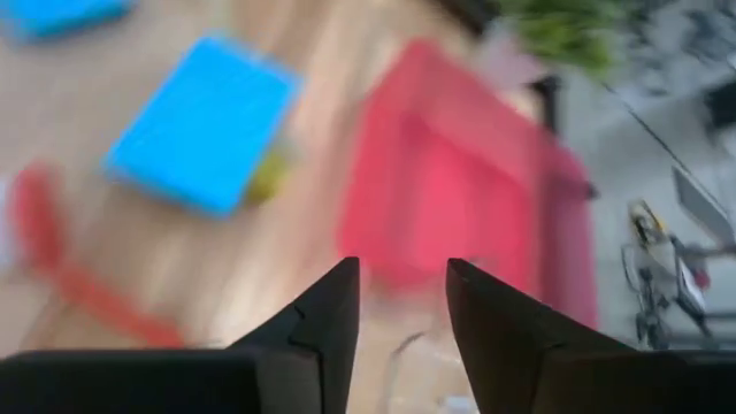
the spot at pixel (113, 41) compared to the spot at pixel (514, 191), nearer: the spot at pixel (113, 41)
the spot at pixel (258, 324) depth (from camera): 239 millimeters
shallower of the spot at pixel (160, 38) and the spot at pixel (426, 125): the spot at pixel (160, 38)
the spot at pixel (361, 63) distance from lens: 363 millimeters
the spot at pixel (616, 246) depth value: 2691 millimeters
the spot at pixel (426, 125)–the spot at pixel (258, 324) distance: 253 millimeters
